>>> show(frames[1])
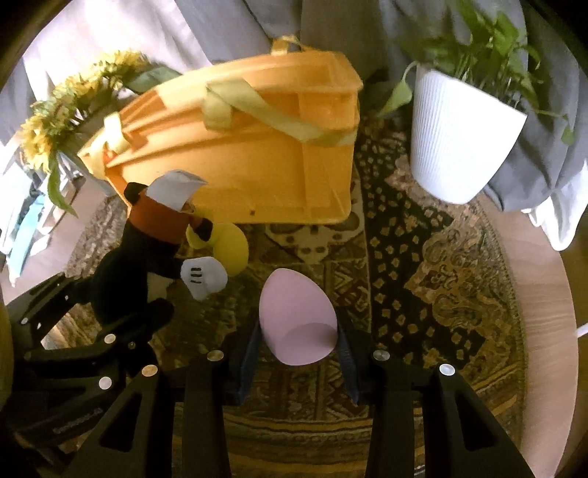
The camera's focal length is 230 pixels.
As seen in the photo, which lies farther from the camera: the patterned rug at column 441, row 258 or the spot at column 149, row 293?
The patterned rug at column 441, row 258

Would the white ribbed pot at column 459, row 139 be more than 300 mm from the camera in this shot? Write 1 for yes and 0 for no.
0

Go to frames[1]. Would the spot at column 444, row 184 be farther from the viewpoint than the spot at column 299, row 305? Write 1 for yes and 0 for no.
1

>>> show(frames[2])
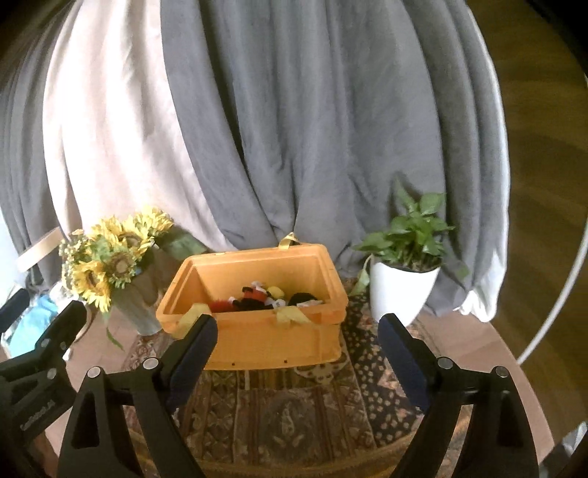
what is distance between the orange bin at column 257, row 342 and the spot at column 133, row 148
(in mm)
Approximately 465 mm

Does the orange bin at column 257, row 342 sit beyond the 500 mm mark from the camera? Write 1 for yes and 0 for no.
0

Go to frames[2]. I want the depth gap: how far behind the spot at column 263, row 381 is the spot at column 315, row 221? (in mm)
Approximately 106 mm

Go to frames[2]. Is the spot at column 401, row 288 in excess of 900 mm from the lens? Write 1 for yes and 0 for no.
0

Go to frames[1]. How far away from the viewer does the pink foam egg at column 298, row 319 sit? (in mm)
Approximately 98 mm

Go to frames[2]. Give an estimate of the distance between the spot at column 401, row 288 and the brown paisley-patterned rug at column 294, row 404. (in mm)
Approximately 266 mm

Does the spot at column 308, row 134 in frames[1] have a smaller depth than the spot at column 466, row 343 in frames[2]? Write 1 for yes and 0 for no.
1

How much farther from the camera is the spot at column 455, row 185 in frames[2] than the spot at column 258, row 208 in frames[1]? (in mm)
98 mm

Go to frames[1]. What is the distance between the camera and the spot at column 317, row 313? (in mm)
Approximately 99 mm

